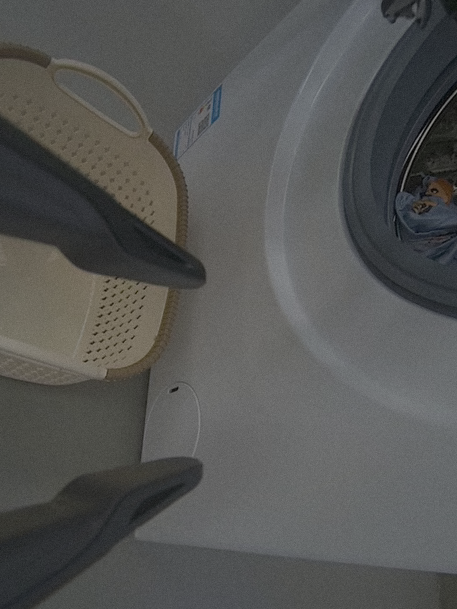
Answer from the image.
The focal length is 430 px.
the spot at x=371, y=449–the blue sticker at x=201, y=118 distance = 20.6 inches
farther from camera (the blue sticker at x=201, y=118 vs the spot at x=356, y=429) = The blue sticker at x=201, y=118
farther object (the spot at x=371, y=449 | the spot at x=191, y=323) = The spot at x=191, y=323
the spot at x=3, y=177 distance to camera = 2.3 inches
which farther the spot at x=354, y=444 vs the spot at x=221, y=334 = The spot at x=221, y=334
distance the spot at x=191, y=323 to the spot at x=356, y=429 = 9.3 inches
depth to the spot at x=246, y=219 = 17.5 inches
